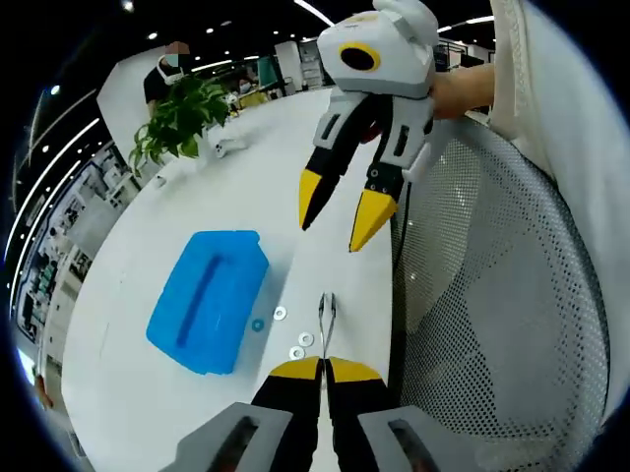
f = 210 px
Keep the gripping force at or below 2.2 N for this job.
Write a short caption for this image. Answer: Two yellow-tipped grippers at a white worktable
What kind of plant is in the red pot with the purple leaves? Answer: The leaves are green, not purple.
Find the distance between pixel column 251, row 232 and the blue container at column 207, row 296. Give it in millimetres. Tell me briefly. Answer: 115 mm
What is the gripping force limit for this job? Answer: The gripping force limit is 2.2 N.
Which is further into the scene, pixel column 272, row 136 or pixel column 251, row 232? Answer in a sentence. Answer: Pixel column 272, row 136, it's more distant.
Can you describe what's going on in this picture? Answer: A gripper with yellow-tipped fingers is holding a thin metal tool over a white table, close to some small flat rings. A second gripper with yellow tips reaches in from above, next to a grey mesh surface. The wide view also takes in a large indoor room with bright ceiling lights and equipment in the background.
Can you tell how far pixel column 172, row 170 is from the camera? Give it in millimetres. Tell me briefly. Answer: Looks like 696 mm.
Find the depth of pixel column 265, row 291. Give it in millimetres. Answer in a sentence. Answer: That's 242 mm.
